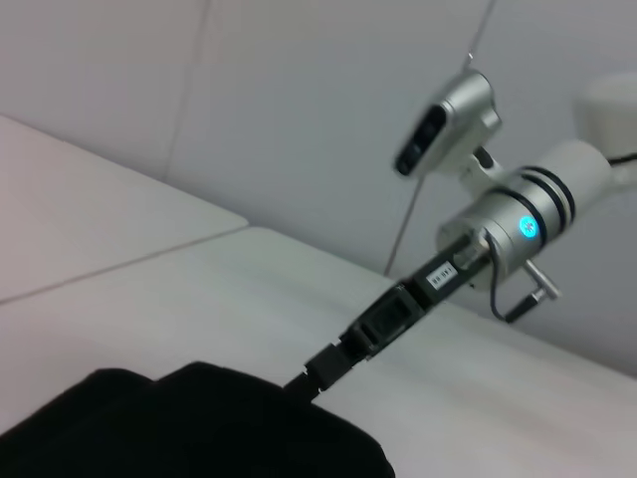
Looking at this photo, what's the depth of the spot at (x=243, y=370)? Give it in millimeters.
482 millimeters
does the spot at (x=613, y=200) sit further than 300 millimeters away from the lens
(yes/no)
yes
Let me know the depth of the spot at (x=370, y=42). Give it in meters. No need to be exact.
0.81 meters
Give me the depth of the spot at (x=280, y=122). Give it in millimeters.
869 millimeters
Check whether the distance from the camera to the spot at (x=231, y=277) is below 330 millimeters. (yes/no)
no
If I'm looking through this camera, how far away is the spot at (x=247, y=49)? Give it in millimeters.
863 millimeters
